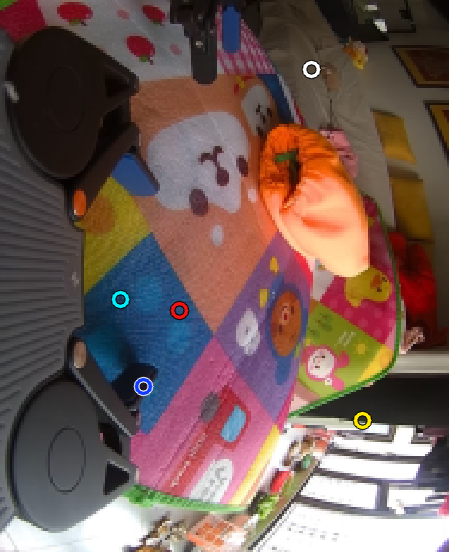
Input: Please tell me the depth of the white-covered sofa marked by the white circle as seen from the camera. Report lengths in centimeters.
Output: 98.3 cm
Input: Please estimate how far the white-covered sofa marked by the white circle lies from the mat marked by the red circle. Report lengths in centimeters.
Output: 151.7 cm
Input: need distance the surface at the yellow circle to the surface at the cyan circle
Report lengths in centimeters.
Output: 124.2 cm
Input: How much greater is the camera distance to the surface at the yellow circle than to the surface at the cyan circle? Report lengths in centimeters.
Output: 77.0 cm
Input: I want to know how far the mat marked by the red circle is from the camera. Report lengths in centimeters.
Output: 17.8 cm
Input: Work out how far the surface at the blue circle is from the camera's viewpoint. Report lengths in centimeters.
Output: 10.6 cm
